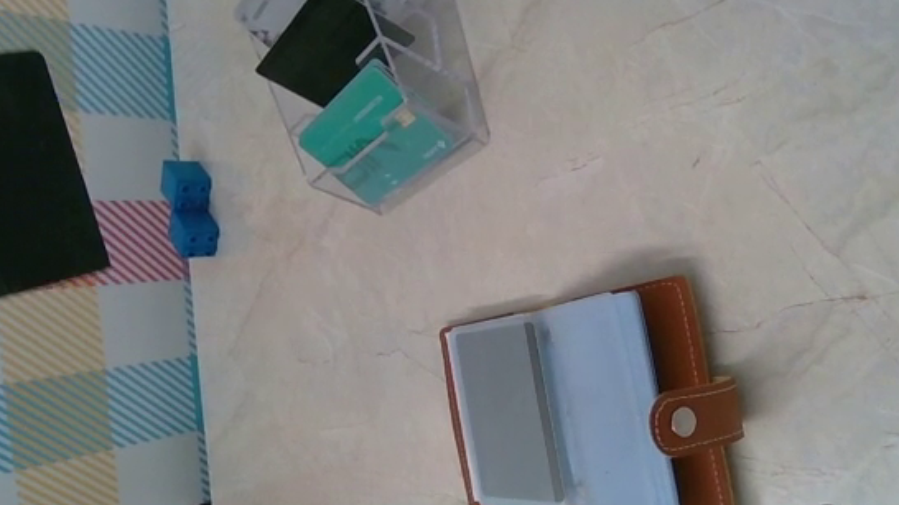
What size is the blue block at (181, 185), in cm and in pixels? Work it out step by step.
Actual span ≈ 4.5 cm
Endpoints: (162, 185), (211, 185)
Apparent span = 211 − 162 = 49 px
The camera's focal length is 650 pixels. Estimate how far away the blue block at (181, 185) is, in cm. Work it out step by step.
Distance = focal length × actual span ÷ apparent span = 650 × 4.5 ÷ 49 = 59.7 cm
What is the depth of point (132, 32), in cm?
67.3
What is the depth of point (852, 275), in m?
0.210
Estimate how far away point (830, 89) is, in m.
0.208
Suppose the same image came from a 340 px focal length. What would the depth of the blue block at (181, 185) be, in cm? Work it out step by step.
Distance = focal length × actual span ÷ apparent span = 340 × 4.5 ÷ 49 = 31.2 cm
